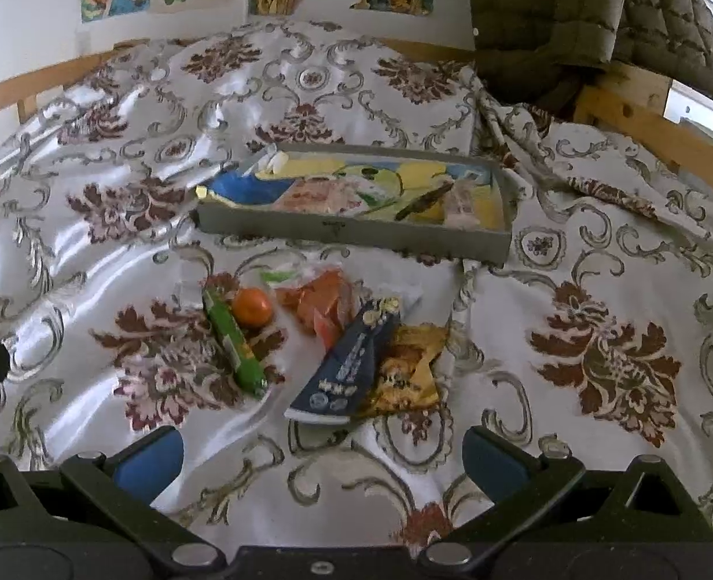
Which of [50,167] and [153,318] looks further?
[50,167]

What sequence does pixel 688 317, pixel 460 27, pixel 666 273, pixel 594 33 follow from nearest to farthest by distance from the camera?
pixel 688 317, pixel 666 273, pixel 594 33, pixel 460 27

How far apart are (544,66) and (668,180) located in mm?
418

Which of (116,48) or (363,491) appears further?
(116,48)

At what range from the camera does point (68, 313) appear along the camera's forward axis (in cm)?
29.8

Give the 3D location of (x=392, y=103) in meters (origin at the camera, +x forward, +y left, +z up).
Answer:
(0.750, -0.070, 0.346)

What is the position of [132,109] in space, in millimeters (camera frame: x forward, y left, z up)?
(668, 399, 341)

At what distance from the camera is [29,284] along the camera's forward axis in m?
0.331

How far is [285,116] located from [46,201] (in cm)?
42.8

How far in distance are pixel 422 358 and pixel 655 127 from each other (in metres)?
0.556

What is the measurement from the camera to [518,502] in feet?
0.220

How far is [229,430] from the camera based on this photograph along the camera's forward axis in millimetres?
260

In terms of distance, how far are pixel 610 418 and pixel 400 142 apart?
56.6 cm

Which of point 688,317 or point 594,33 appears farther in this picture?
point 594,33

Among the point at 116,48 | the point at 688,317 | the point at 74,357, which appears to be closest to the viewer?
the point at 74,357

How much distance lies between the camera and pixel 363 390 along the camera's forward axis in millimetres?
286

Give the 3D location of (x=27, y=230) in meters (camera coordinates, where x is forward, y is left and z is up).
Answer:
(0.349, 0.335, 0.069)

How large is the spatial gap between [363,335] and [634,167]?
478 mm

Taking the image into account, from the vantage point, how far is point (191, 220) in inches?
19.10

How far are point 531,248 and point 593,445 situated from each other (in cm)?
25.5

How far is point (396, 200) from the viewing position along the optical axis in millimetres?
554

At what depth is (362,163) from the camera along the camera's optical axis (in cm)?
65.4

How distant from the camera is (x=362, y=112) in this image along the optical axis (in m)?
0.737
